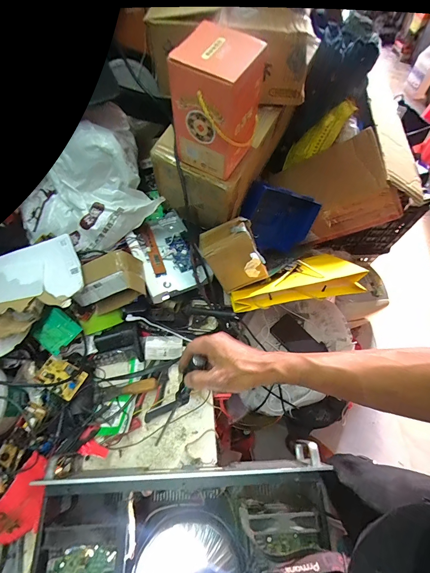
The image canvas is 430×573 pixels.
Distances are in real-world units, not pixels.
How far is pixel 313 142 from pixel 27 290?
0.834 meters

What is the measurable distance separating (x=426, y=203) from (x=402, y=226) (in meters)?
0.125

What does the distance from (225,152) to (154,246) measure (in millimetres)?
278

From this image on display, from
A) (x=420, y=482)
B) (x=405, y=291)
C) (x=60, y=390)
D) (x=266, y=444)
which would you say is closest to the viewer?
(x=420, y=482)

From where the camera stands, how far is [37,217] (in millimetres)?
586

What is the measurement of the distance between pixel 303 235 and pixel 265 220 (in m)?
0.150

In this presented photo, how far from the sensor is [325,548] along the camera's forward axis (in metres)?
0.435

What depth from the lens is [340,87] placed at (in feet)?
2.552

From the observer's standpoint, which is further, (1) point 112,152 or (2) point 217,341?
(1) point 112,152

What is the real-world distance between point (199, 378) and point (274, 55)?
1.897 ft

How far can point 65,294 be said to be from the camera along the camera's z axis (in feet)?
1.707

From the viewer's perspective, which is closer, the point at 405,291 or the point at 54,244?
the point at 54,244

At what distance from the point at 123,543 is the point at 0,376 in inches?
13.60

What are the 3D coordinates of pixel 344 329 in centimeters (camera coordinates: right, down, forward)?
(37.7, 12.4, 85.1)

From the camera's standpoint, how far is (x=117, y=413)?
1.999 feet

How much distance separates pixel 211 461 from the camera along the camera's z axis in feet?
1.862

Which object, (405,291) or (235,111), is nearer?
(235,111)

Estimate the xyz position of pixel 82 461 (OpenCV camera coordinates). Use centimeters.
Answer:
(-25.9, 34.3, 57.2)

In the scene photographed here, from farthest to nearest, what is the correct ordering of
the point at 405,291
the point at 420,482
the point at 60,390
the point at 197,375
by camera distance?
the point at 405,291 → the point at 60,390 → the point at 420,482 → the point at 197,375

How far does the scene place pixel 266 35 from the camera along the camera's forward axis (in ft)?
1.641

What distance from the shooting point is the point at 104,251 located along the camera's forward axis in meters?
0.623

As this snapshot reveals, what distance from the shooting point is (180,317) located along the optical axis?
2.096 feet

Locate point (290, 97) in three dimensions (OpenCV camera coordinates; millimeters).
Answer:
(159, -401, 617)
